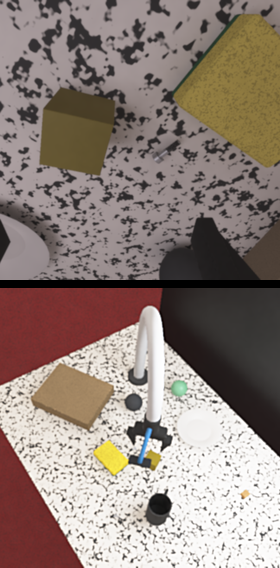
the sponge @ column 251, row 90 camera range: 15.7 cm.
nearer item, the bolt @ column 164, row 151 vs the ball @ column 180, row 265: The bolt.
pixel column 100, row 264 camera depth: 31.6 cm.
